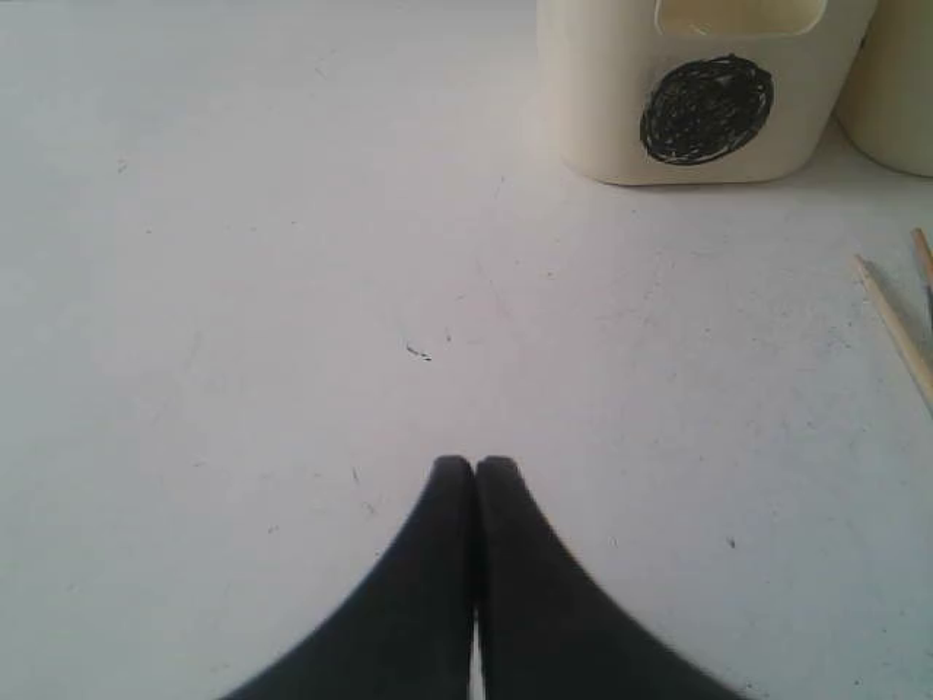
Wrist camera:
Q1. how far ahead of the gripper tips is the circle bin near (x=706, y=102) along its axis
In mm, please. Use a full sentence.
A1. Counting only the direction the gripper points, the circle bin is ahead of the jaw tips by 291 millimetres.

Q2. Based on the wrist camera, what up or down move of the end effector aligns it with the circle bin (mm)? Use a full sentence.
A2. In the gripper's frame, the circle bin's up/down displacement from the approach line is 44 millimetres up.

Q3. gripper to the circle bin: go left or go right? Use a full sentence.
A3. The lateral correction needed for the circle bin is to the right.

